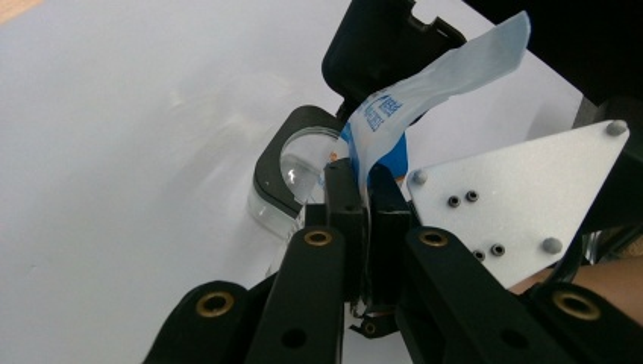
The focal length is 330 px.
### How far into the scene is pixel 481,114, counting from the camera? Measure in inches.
~15.0in.

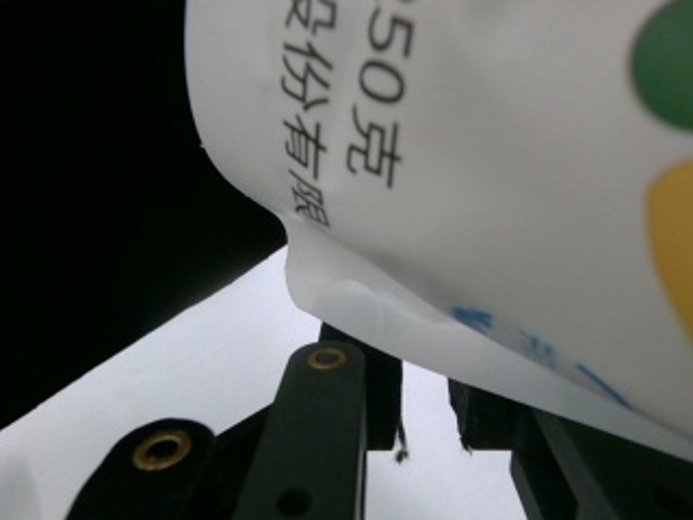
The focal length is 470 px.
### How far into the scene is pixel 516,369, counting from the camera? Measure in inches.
~2.5in.

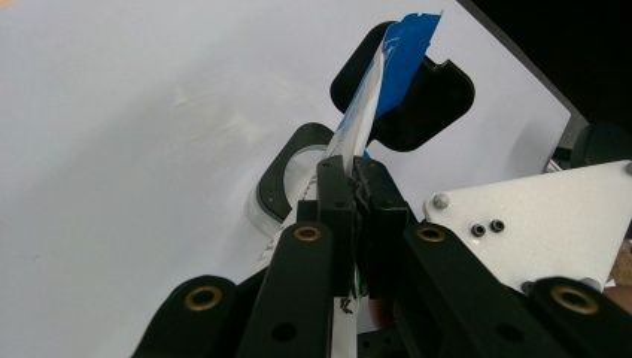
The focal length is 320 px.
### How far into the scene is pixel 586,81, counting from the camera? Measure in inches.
~36.9in.

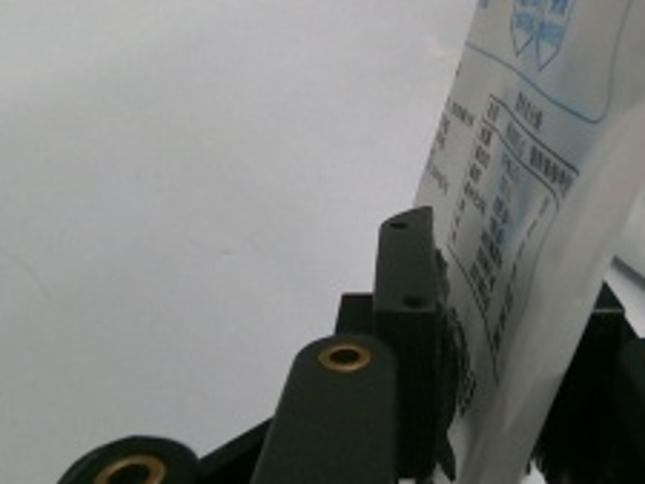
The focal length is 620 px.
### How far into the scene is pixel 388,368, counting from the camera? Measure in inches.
~2.8in.

